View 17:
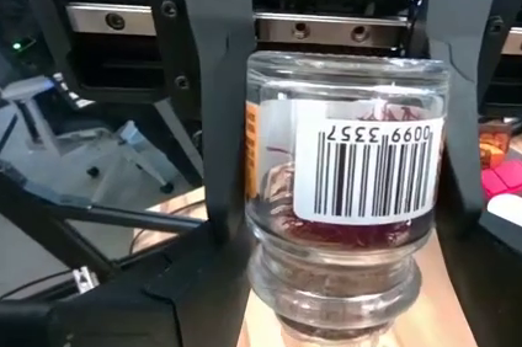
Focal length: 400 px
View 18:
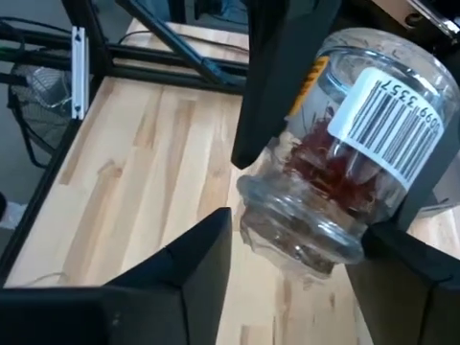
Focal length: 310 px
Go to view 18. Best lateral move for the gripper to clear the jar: left.
